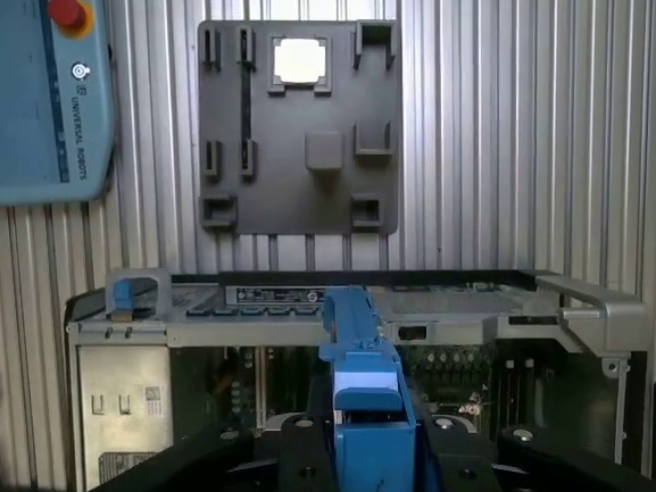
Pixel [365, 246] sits 19 in from the camera.
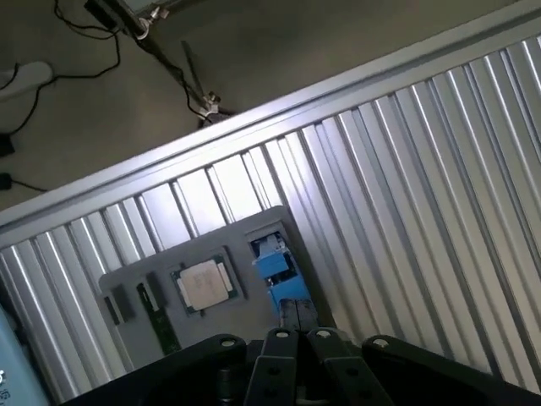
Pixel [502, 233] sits 13 in from the camera.
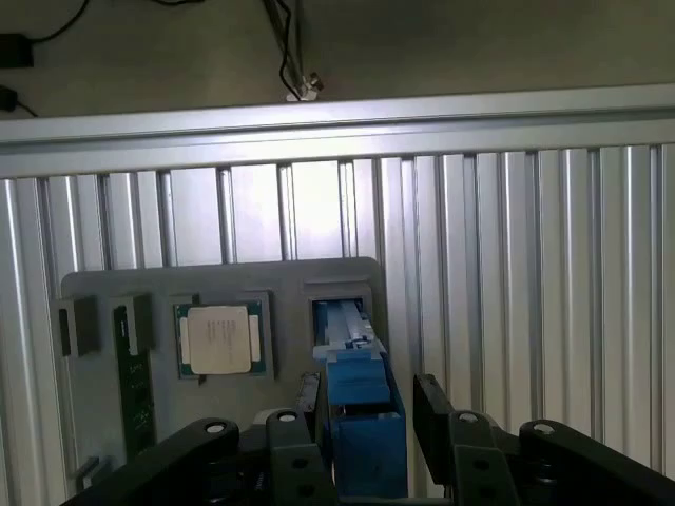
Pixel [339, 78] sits 41 in from the camera.
